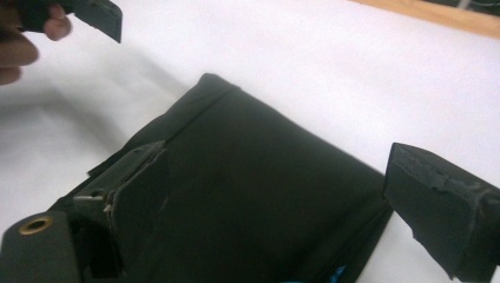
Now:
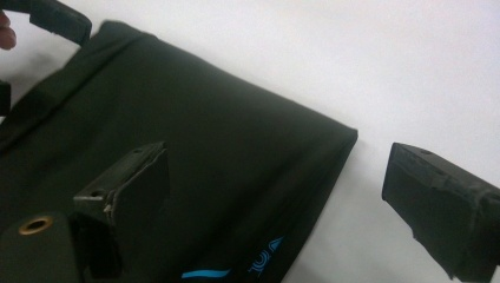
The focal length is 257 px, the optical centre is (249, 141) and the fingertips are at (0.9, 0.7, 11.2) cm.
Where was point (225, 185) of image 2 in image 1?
[299, 220]
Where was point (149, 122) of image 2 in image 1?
[236, 161]
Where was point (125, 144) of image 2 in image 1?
[216, 183]
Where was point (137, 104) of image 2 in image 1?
[227, 145]
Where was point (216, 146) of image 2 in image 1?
[291, 188]
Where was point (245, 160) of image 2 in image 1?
[315, 202]
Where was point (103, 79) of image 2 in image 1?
[200, 121]
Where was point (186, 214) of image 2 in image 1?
[268, 240]
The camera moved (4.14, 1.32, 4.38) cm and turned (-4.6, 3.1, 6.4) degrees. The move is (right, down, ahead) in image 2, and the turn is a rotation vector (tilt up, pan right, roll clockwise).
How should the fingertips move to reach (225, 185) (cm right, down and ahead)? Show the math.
In image 1: (299, 220)
Lens distortion: small
Without the rotation = (299, 220) rotated by (4.6, -3.1, -6.4) degrees = (291, 192)
Disparity in x = 291 - 225 = 66 px
Pixels from centre = 291 - 249 = 42 px
Depth = (focal length * move right - pixels from centre * move ahead) / disparity = (257 * 4.14 - 42 * 4.38) / 66 = (1063.98 - 183.96) / 66 = 880.02 / 66 = 13.3 cm
Right of the camera = (x - centre x) * depth / focal length = (225 - 249) * 13.3 / 257 = -1.2 cm
Down from the camera = (y - centre y) * depth / focal length = (185 - 141) * 13.3 / 257 = 2.3 cm
Offset = (right, down, depth) - fingertips = (-1.2, 2.3, 13.3) - (0.9, 0.7, 11.2) = (-2.1, 1.6, 2.1) cm
Between the fingers? no
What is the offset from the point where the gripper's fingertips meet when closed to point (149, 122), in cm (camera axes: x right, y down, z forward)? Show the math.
In image 1: (236, 161)
Lens distortion: small
Without the rotation = (236, 161) rotated by (4.6, -3.1, -6.4) degrees = (223, 143)
Disparity in x = 223 - 149 = 74 px
Pixels from centre = 223 - 249 = -26 px
Depth = (focal length * move right - pixels from centre * move ahead) / disparity = (257 * 4.14 - (-26) * 4.38) / 74 = (1063.98 - (-113.88)) / 74 = 1177.86 / 74 = 15.9 cm
Right of the camera = (x - centre x) * depth / focal length = (149 - 249) * 15.9 / 257 = -6.2 cm
Down from the camera = (y - centre y) * depth / focal length = (122 - 141) * 15.9 / 257 = -1.2 cm
Offset = (right, down, depth) - fingertips = (-6.2, -1.2, 15.9) - (0.9, 0.7, 11.2) = (-7.1, -1.9, 4.7) cm
Between the fingers? no
